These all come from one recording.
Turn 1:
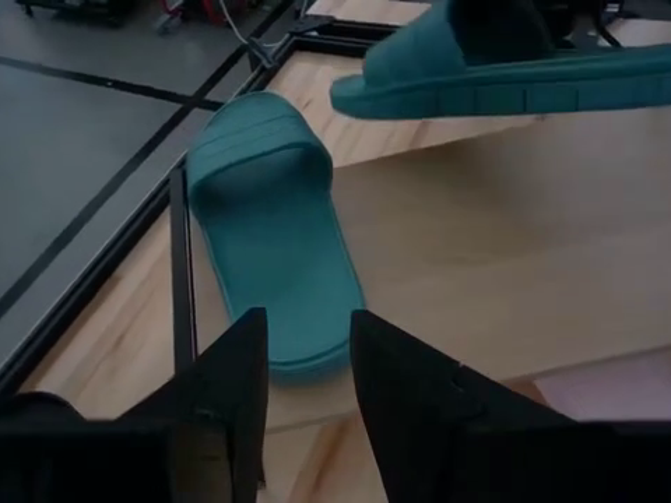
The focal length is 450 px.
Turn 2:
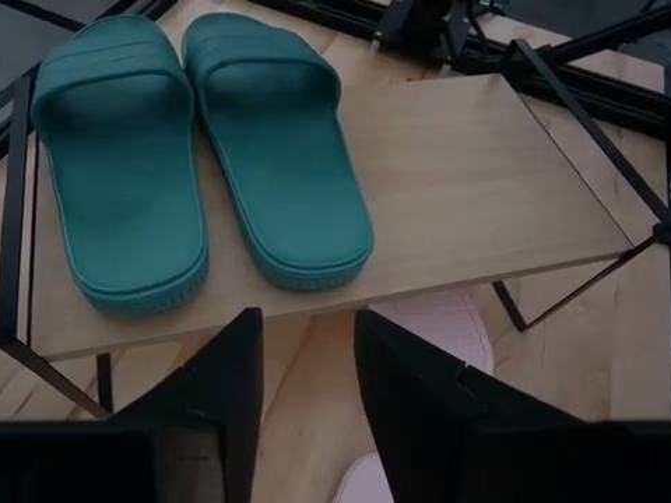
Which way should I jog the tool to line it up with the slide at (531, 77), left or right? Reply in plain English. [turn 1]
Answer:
Right, as far as I can tell.
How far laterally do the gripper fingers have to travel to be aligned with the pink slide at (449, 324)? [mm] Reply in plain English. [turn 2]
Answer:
That's 140 millimeters right.
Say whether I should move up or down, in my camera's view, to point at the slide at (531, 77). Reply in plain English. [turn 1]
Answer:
I'd say up.
